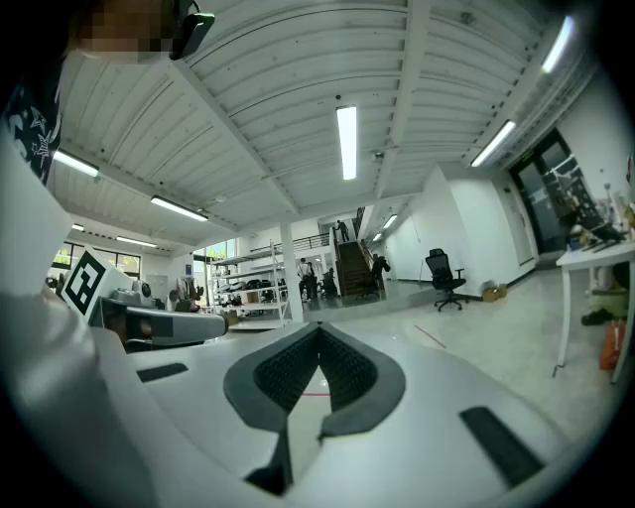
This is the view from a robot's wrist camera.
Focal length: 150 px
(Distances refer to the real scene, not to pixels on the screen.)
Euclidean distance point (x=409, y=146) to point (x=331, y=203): 2.13 meters
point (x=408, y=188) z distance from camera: 3.30 meters
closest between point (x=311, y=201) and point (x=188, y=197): point (x=188, y=197)
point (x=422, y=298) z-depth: 2.91 meters
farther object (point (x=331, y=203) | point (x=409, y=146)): point (x=331, y=203)
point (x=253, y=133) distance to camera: 1.54 meters
